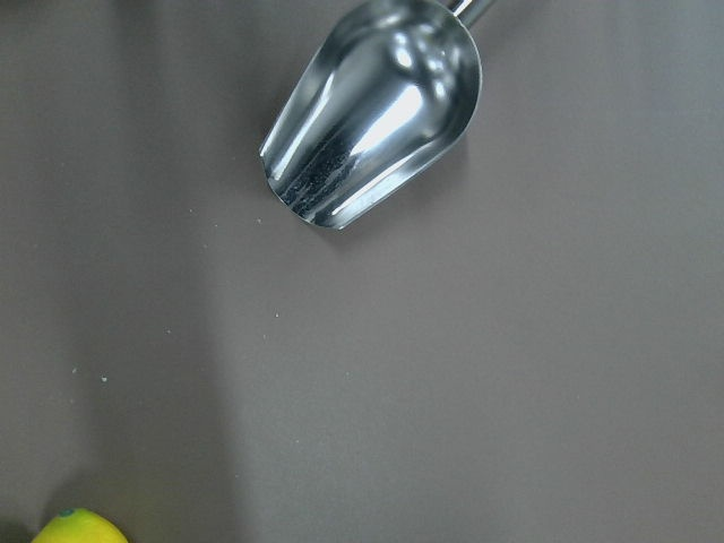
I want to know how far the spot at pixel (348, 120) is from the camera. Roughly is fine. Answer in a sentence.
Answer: That's 317 millimeters.
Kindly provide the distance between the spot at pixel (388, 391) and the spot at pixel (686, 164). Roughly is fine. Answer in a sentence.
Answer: It's about 260 millimeters.
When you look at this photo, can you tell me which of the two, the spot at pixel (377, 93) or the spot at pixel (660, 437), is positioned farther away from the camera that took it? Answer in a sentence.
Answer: I think the spot at pixel (660, 437).
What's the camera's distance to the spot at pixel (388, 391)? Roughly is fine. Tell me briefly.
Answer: 356 millimeters from the camera.
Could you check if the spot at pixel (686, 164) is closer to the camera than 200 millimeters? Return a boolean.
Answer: False
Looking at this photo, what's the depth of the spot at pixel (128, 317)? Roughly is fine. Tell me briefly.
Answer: Maybe 337 millimeters.
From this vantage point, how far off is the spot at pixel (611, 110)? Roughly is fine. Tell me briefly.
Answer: Looks like 356 millimeters.
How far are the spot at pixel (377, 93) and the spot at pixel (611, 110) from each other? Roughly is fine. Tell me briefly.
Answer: Estimated: 165 millimeters.
